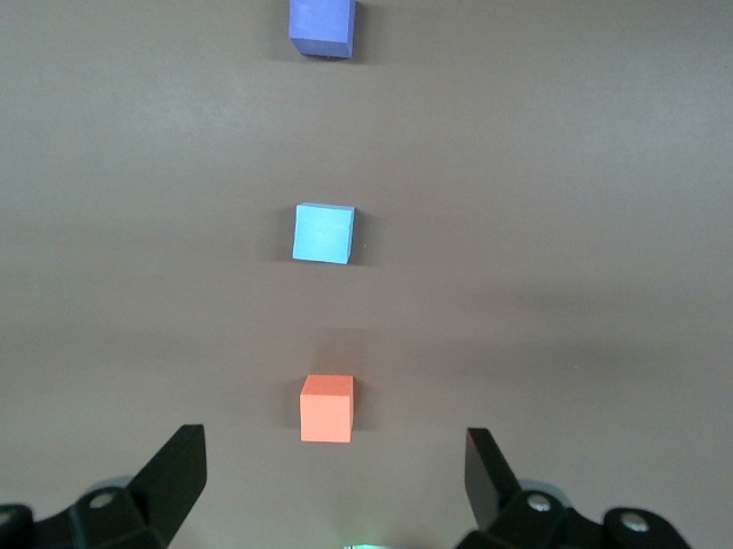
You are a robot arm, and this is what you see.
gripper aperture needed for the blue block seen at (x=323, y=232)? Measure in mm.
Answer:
64 millimeters.
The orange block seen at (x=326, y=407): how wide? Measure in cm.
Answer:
6.4 centimeters.
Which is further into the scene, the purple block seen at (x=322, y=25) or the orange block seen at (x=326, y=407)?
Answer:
The orange block.
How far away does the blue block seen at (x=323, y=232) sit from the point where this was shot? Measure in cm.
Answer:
48.9 centimeters.
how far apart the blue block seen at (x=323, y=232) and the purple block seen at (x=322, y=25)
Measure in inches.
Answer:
8.3 inches.
